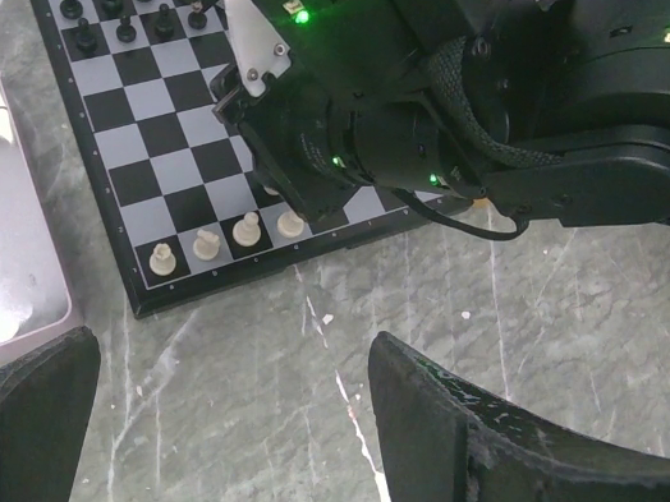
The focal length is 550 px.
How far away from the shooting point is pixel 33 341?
31.9 centimetres

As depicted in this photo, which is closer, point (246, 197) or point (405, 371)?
point (405, 371)

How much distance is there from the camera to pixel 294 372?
1.291 feet

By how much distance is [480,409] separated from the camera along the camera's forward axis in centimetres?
9.4

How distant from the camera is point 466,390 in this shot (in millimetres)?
104

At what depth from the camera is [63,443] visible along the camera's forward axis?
0.113 m

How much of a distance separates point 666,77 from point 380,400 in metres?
0.118

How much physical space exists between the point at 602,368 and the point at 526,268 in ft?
0.320

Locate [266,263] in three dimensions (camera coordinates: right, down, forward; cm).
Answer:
(-5.0, 0.9, 39.9)

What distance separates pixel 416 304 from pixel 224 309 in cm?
14.9

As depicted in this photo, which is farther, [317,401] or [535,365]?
[535,365]

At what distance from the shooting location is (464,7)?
0.177m

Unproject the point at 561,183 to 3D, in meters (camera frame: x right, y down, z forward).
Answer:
(0.071, -0.021, 0.188)

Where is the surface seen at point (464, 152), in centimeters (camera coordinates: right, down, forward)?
(4.6, -3.6, 21.2)

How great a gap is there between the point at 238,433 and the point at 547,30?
0.292 m

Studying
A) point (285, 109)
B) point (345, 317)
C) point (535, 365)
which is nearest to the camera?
point (285, 109)

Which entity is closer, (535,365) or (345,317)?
(345,317)

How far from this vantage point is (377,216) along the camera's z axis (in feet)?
1.438

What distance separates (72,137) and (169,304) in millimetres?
156

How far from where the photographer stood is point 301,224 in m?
0.411

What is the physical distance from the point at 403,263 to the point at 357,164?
20.5 centimetres

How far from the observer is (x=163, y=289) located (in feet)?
1.212

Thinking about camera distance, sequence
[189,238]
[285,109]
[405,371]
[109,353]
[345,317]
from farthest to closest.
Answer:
1. [345,317]
2. [189,238]
3. [109,353]
4. [285,109]
5. [405,371]
